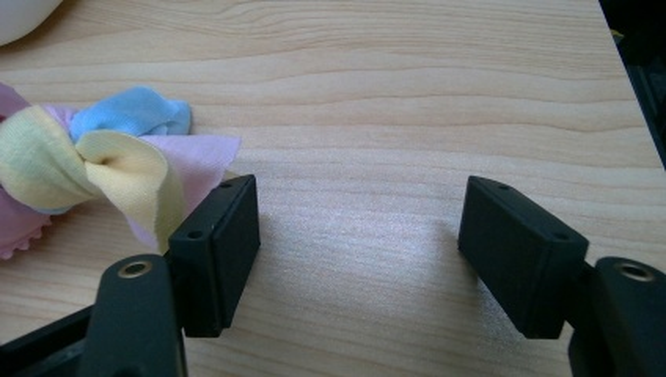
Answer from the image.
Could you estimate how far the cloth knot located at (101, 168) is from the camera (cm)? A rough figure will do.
8 centimetres
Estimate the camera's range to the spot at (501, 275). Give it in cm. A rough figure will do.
8 centimetres
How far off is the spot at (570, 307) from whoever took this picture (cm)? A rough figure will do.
7 centimetres
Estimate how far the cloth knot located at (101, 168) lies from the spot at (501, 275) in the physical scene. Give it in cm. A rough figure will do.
10 centimetres
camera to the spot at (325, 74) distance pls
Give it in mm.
142 millimetres
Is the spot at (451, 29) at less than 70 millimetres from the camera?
No
